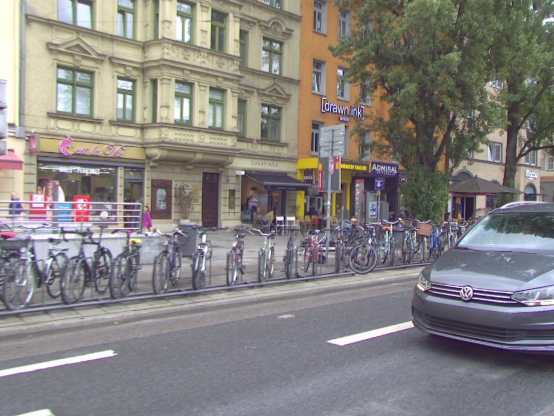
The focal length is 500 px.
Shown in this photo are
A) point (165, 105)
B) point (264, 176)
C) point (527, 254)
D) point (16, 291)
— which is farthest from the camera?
point (264, 176)

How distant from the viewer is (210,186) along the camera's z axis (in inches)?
930

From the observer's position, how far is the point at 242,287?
9.06 m

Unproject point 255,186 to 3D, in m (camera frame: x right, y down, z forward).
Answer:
(-1.26, -1.20, 29.11)

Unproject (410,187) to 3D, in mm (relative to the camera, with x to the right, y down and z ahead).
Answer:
(5981, -901, 22187)

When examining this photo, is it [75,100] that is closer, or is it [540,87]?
[75,100]

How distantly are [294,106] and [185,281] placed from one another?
18.4 m

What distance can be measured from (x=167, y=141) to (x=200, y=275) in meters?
11.4

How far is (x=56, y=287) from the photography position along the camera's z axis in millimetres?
8106

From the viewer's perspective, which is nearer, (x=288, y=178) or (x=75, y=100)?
(x=75, y=100)

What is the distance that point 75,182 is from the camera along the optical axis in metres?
28.3

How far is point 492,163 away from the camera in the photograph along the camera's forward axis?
40517 mm

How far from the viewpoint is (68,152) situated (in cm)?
1897

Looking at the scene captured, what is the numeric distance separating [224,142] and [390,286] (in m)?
13.9

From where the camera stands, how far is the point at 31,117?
18.4 meters

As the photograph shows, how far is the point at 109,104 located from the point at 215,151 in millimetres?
4798

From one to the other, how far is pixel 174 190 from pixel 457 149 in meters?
12.3

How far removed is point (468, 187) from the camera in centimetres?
2379

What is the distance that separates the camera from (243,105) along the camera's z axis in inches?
975

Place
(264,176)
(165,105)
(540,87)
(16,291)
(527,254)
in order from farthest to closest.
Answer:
(540,87), (264,176), (165,105), (16,291), (527,254)

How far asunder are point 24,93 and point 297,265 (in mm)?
12667

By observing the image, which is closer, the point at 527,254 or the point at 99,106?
the point at 527,254

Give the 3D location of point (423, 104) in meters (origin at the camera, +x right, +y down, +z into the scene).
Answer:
(5.73, -3.91, 19.39)
